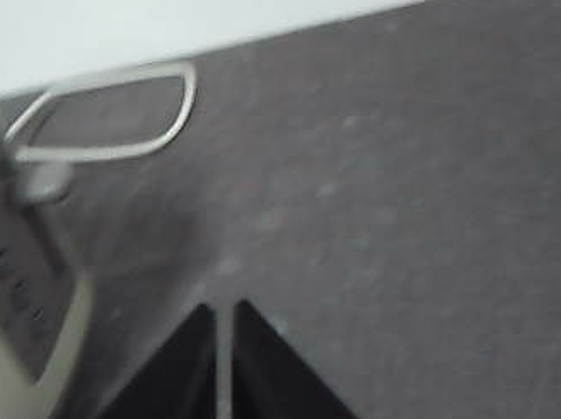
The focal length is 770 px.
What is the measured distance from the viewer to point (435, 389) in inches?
14.87

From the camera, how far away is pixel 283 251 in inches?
19.22

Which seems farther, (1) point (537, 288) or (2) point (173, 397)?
(1) point (537, 288)

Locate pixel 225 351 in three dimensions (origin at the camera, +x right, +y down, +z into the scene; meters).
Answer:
(-0.030, 0.078, 0.431)

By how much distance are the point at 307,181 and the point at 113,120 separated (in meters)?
0.246

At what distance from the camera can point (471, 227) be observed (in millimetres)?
461

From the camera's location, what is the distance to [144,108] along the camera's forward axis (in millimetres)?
707

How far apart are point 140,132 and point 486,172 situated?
0.310m

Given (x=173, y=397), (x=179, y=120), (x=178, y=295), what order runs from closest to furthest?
(x=173, y=397) < (x=178, y=295) < (x=179, y=120)

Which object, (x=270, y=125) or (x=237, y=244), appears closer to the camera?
(x=237, y=244)

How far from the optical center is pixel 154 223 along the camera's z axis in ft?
1.804

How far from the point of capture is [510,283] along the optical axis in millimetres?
419

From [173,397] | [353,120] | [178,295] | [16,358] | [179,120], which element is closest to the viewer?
[173,397]

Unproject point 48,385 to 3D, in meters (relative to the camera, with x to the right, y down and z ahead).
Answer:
(-0.117, 0.089, 0.391)

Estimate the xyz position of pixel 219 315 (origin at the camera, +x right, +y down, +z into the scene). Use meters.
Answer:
(-0.036, 0.062, 0.457)

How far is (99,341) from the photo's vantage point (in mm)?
465

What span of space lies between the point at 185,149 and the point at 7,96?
0.993 feet

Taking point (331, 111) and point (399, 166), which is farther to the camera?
point (331, 111)

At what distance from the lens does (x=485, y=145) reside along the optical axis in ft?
1.708

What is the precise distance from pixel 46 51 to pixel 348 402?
0.555 m

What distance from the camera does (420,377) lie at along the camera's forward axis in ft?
1.265

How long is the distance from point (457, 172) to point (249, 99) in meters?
0.224

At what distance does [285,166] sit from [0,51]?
0.399 metres
